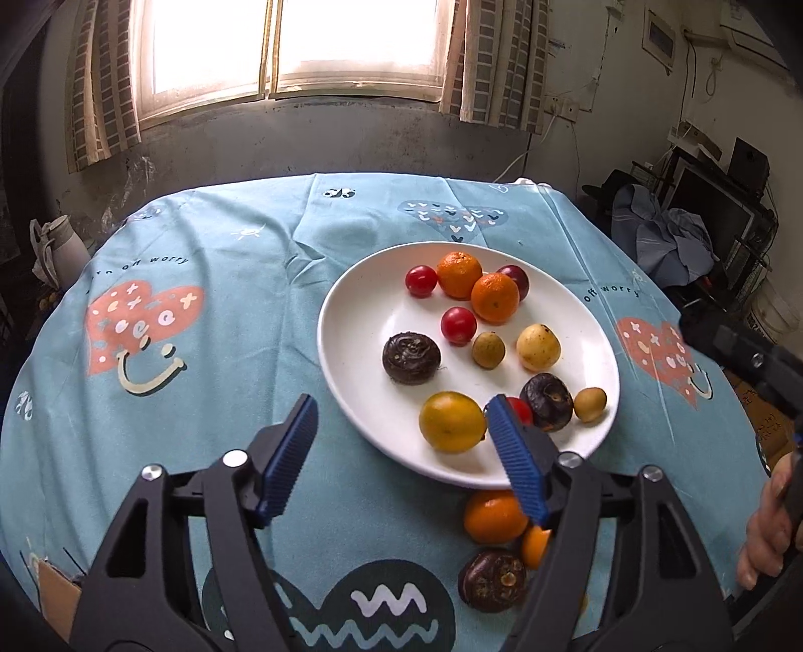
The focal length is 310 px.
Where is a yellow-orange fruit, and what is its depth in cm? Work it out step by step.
Location: (452, 422)
Edge pixels: (426, 441), (477, 403)
Size in the image = √((477 - 426)² + (441 - 403)²) = 64 px
Real size ≈ 3.8 cm
Distance from the camera = focal length × real size / size in the image = 310 × 3.8 / 64 = 18.4 cm
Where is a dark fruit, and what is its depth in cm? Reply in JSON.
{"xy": [547, 400], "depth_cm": 19.4}
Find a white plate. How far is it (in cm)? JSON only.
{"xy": [352, 320], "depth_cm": 25.0}
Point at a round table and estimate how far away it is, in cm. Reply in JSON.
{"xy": [200, 320], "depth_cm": 23.7}
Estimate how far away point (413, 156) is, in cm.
95.1
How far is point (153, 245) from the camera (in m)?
0.325
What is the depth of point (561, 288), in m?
0.296
